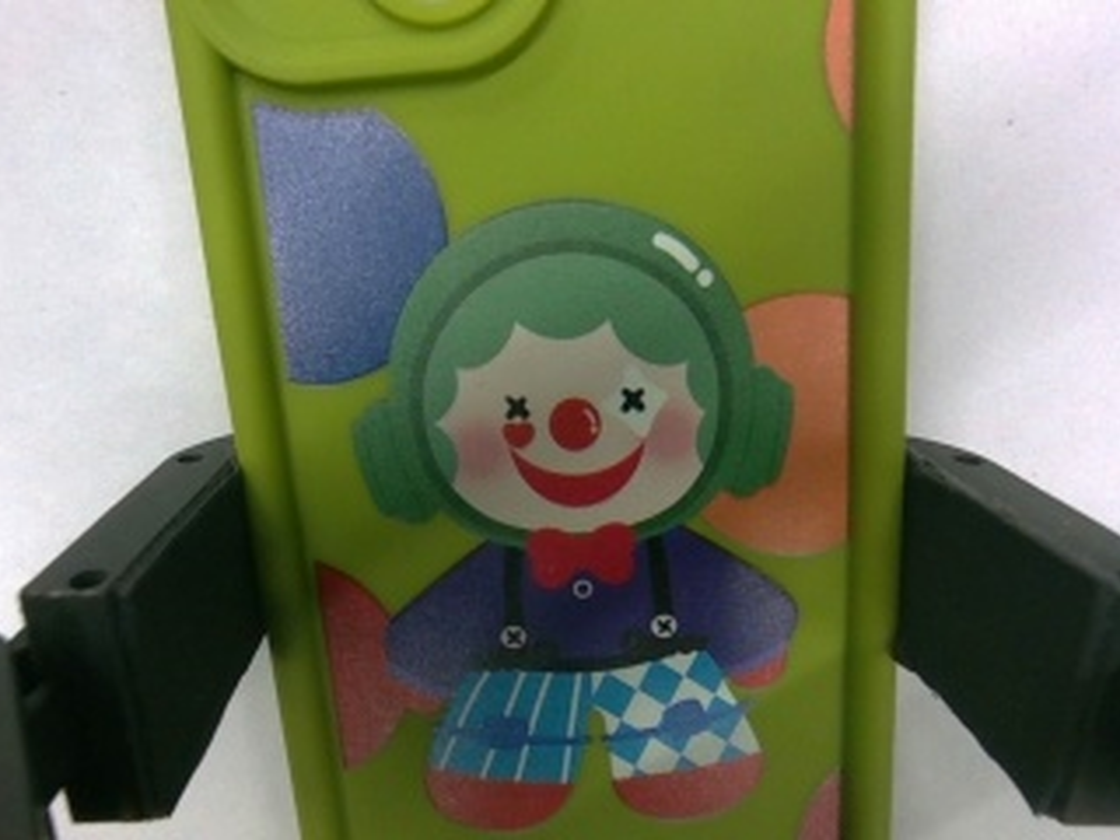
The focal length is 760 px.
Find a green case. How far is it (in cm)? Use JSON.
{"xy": [551, 201], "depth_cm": 7.5}
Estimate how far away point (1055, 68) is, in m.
0.091
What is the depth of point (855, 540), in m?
0.082
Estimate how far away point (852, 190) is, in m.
0.076
